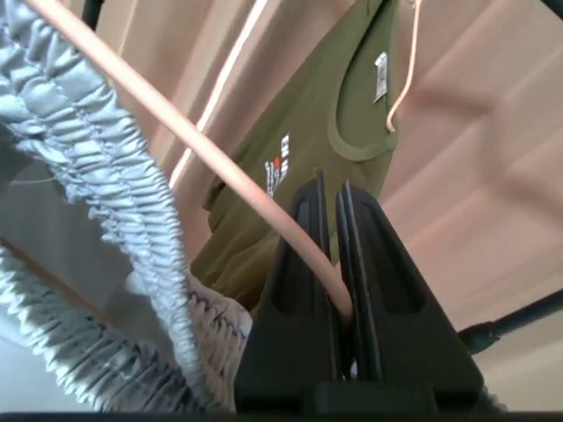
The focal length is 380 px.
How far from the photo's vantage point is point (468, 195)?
58.8cm

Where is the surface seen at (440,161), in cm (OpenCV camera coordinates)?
(24.5, -7.7, 57.5)

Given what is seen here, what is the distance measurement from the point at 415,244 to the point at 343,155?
38.6cm

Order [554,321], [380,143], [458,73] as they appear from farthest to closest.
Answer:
[554,321] > [458,73] > [380,143]

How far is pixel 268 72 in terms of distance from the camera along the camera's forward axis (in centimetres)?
64.0

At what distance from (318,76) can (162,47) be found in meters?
0.362

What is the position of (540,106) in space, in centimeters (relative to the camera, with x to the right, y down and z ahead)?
(33.2, -13.5, 46.8)

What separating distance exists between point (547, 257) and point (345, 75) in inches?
18.29

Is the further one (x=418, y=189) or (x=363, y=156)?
(x=418, y=189)

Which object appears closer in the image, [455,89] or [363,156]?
[363,156]

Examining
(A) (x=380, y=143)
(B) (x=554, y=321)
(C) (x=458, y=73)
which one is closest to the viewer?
(A) (x=380, y=143)

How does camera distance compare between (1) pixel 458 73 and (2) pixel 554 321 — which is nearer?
(1) pixel 458 73

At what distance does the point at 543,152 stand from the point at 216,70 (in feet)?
1.763

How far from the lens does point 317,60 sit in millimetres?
479

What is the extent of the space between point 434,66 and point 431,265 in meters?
0.373

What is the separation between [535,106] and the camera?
470mm

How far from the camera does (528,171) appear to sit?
1.727 feet

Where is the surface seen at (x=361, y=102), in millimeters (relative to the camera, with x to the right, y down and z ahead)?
(81, -109, 380)

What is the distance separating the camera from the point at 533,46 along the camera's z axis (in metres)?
0.433

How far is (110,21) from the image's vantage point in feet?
2.292

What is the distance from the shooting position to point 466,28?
45.5 cm

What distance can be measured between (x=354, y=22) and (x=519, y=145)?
0.288m

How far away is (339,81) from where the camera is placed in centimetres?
42.1
